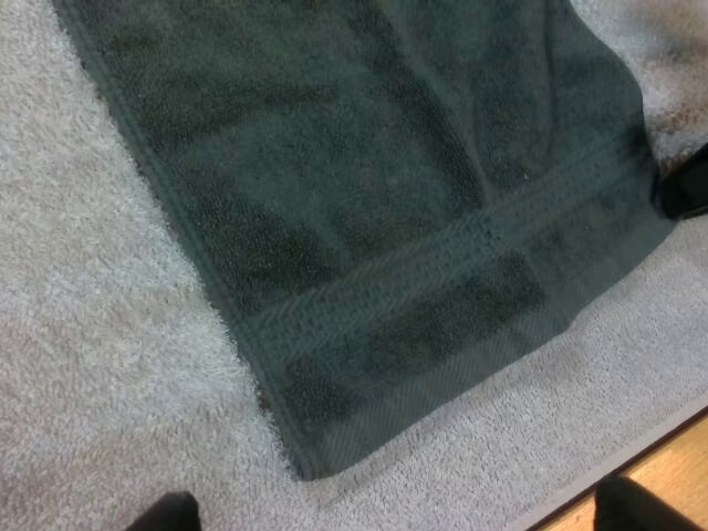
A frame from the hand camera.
Is the point at x=282, y=266 more than 600mm from where the picture was taken? (yes/no)
=> no
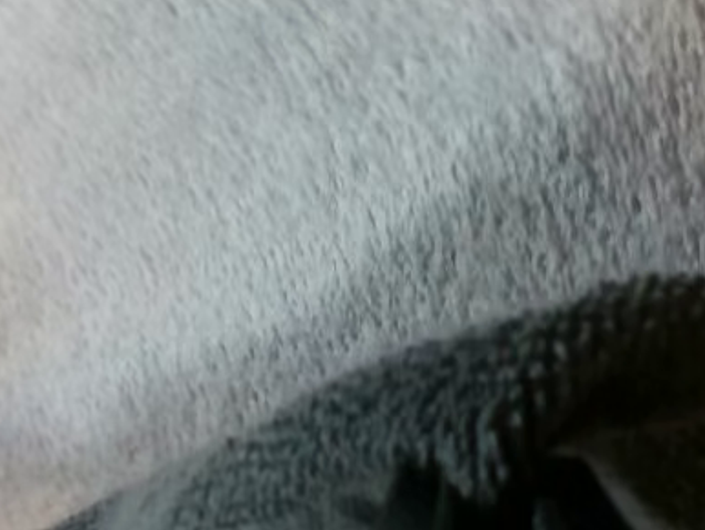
Is the point at x=108, y=19 more than 200mm from where the picture was taken? (yes/no)
=> yes
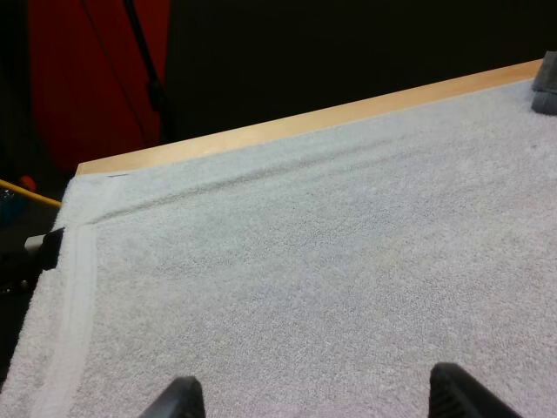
Is the point at x=368, y=17 more than 2000mm from where the picture was taken? (yes/no)
=> no
